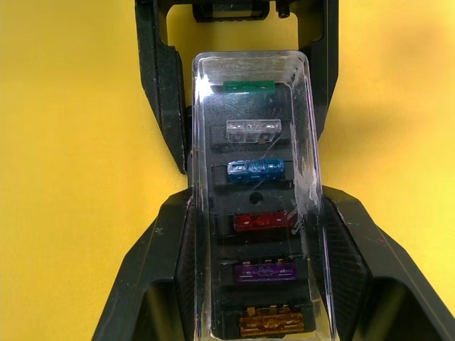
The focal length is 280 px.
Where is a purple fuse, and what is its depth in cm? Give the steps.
Pixel: (280, 271)
Edges: (234, 273), (296, 270)
Span in pixels = sqrt((296 - 234)**2 + (273 - 270)**2) = 62 px
Physical span ~ 1.8 cm
Distance from the camera = focal length * physical span / span in pixels = 280 * 1.8 / 62 = 8.1 cm
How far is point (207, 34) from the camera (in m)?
0.138
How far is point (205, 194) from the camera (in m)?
0.088
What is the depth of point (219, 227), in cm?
8.6
